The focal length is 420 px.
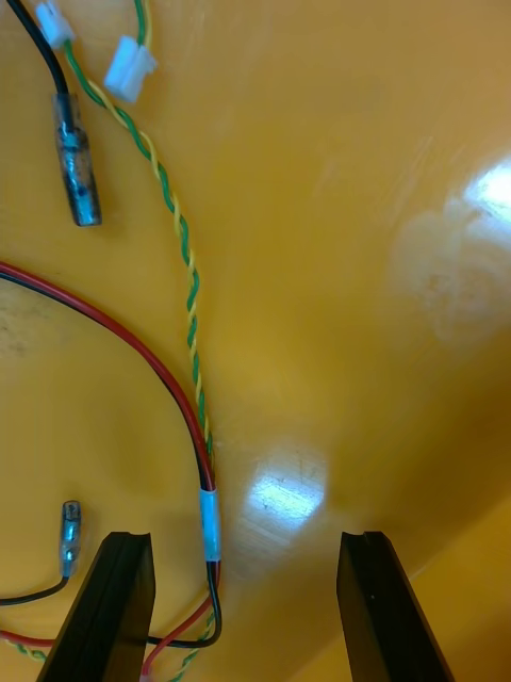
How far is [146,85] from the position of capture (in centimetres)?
7.3

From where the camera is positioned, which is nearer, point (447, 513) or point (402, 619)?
point (402, 619)

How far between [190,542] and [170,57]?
11.6 centimetres

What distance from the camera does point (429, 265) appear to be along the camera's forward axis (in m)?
0.084

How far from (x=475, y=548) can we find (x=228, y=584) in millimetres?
70

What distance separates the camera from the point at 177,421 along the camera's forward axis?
10.2cm

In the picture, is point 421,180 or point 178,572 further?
point 178,572

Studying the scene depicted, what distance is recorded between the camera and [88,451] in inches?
4.21

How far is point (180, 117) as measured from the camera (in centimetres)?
7.5

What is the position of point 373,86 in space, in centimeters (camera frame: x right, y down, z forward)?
(2.2, -4.4, 7.2)

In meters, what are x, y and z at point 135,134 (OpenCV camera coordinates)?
(-0.020, -0.038, 0.076)

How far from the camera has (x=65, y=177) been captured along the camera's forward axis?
0.076 metres

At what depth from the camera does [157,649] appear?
0.137 metres

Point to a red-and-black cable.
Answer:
(171, 378)

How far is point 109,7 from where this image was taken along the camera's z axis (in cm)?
6.9

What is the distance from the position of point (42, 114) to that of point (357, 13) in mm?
58

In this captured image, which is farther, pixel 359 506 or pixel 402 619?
pixel 359 506

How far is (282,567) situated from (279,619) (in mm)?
24
